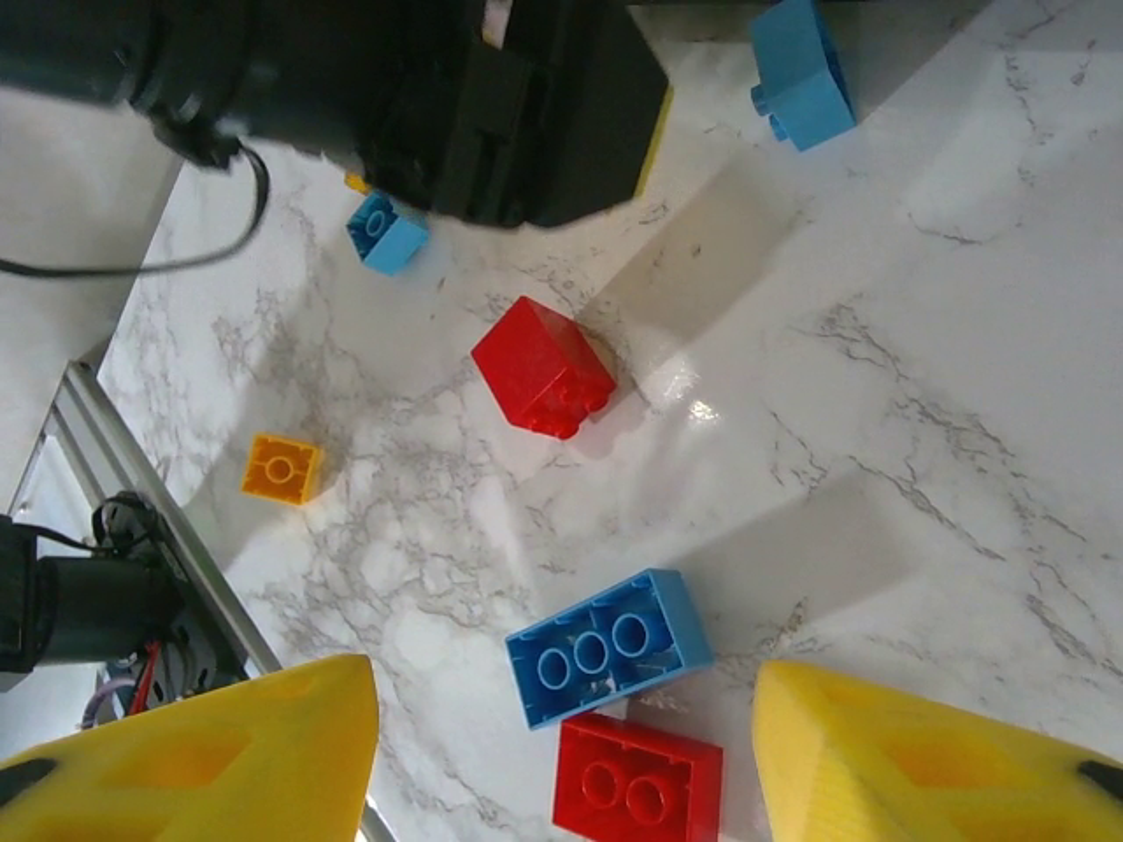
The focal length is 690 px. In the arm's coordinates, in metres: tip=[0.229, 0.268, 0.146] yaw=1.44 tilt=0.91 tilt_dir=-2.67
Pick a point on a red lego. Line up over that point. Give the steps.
Red lego: at (636, 781)
Spot straight below the gripper: (841, 657)
Gap right in the image ≈ -0.057 m
Gap up in the image ≈ -0.036 m
Image right, in the arm's axes = (cos(yaw), sin(yaw)) = (cos(1.44), sin(1.44)) = (0.130, 0.991)
Image up, in the arm's axes = (-sin(yaw), cos(yaw)) = (-0.991, 0.130)
Move = gap right · image right + gap up · image up = -0.057 · (0.130, 0.991) + (-0.036) · (-0.991, 0.130) = (0.028, -0.061) m
New position = tip + move = (0.229, 0.268) + (0.028, -0.061) = (0.257, 0.207) m
Distance to move = √(0.028² + (-0.061)²) = 0.067 m
Lined up already (within 0.02 m)? 0.067 ≥ 0.02, so no
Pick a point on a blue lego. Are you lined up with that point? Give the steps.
Blue lego: at (606, 646)
Spot straight below the gripper: (841, 657)
Gap right in the image ≈ -0.065 m
Gap up in the image ≈ 0.003 m
Image right, in the arm's axes = (cos(yaw), sin(yaw)) = (cos(1.44), sin(1.44)) = (0.130, 0.991)
Image up, in the arm's axes = (-sin(yaw), cos(yaw)) = (-0.991, 0.130)
Move = gap right · image right + gap up · image up = -0.065 · (0.130, 0.991) + 0.003 · (-0.991, 0.130) = (-0.011, -0.064) m
New position = tip + move = (0.229, 0.268) + (-0.011, -0.064) = (0.218, 0.204) m
Distance to move = √((-0.011)² + (-0.064)²) = 0.065 m
Lined up (within 0.02 m)? 0.065 ≥ 0.02, so no
